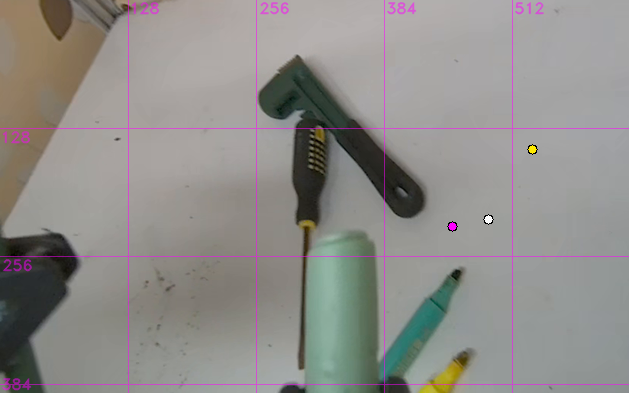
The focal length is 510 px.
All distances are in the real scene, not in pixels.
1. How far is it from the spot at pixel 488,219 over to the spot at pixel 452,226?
Approximately 2.5 cm.
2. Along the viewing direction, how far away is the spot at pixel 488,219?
Close to 34.6 cm.
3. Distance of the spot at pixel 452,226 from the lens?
Approximately 35.7 cm.
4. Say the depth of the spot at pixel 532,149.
35.1 cm from the camera.
